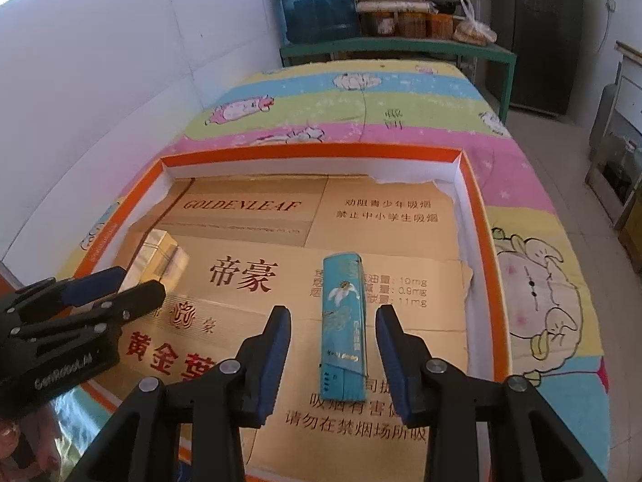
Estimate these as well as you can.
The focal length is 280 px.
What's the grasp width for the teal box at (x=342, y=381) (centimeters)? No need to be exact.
2
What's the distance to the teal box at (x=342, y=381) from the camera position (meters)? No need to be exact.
0.12
